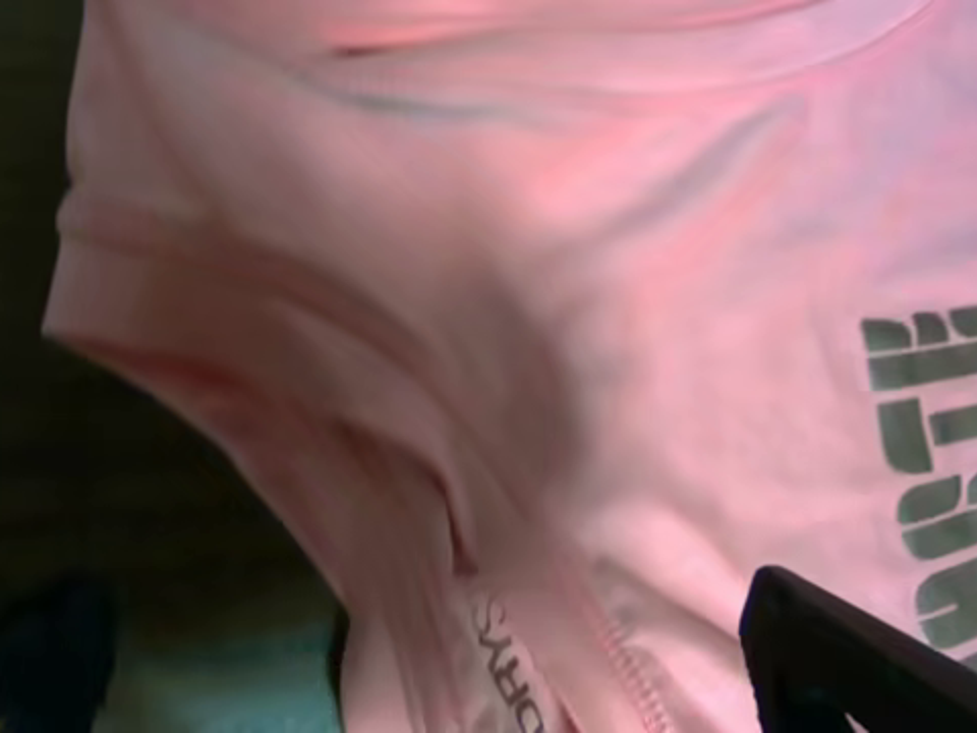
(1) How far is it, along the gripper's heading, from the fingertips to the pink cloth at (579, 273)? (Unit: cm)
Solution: 6cm or so.
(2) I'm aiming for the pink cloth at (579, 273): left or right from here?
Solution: right
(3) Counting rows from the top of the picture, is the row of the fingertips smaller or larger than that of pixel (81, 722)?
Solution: The row number is smaller for the fingertips.
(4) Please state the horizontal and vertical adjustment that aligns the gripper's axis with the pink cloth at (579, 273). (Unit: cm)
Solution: It's 3cm right and 3cm up.
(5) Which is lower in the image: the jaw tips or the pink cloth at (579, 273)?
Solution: In the image, the jaw tips appear lower than the pink cloth at (579, 273).
